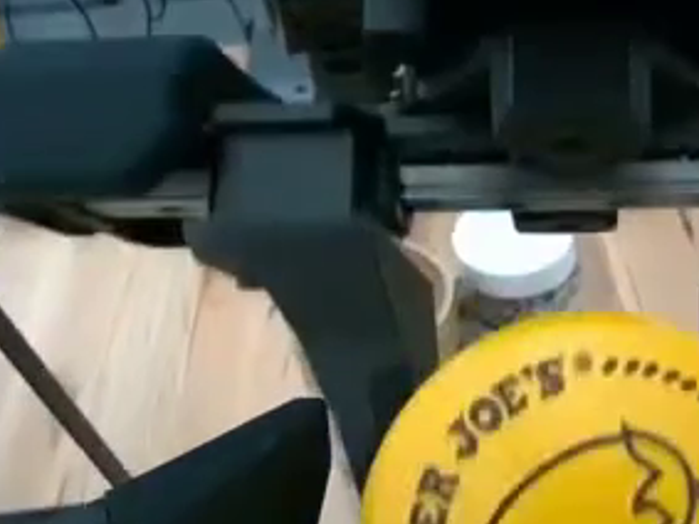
Report the depth value at the surface at 40,223. Round it. Reply in plain English. Answer: In camera coordinates, the surface at 40,223 has a depth of 14cm.
hey which is further back, the surface at 524,493 or the surface at 23,389
Reply in plain English. Answer: Between the surface at 524,493 and the surface at 23,389, the greater distance from the camera belongs to the surface at 23,389.
distance camera the surface at 369,161
Round it. Reply in plain English. Answer: The range from the camera to the surface at 369,161 is 12cm.
camera to the surface at 297,48 distance pls
Round it. Reply in plain English. Answer: The camera is separated from the surface at 297,48 by 46cm.
I need the actual distance from the surface at 23,389 to the surface at 416,283, not the on-screen one. Round it. Reply in plain English. Answer: The 3D distance between the surface at 23,389 and the surface at 416,283 comes to 35cm.
Quick one: depth of the surface at 344,359? Round it. Reply in plain English. Answer: The estimated depth of the surface at 344,359 from the camera is 13cm.
Depth to the surface at 416,283, please. Round it. Reply in plain English. Answer: The depth at the surface at 416,283 is 14cm.
